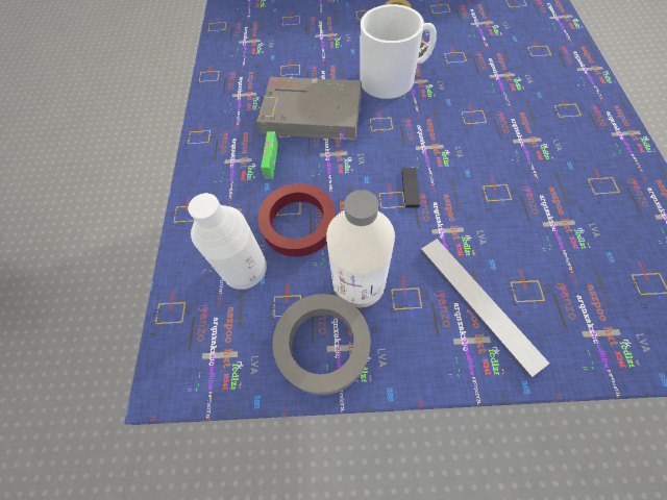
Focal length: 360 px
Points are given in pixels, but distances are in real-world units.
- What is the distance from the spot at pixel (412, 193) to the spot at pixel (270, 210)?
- 20.6 cm
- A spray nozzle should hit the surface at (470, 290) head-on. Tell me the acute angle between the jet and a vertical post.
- 0 deg
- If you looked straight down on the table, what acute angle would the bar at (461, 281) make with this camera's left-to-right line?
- 57 deg
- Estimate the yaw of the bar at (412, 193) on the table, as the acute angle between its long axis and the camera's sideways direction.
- 89 deg
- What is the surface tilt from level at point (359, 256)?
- 60 deg
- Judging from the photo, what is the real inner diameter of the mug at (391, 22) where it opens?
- 8.8 cm
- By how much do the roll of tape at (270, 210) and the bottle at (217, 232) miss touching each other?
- 1.5 cm
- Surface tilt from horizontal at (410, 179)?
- 0 deg
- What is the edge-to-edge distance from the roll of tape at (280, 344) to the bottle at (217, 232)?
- 6.4 cm
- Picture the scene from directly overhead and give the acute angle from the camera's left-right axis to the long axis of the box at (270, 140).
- 87 deg
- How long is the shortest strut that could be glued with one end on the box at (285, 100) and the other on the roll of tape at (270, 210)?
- 11.2 cm
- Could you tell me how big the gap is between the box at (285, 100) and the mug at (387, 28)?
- 1.0 cm
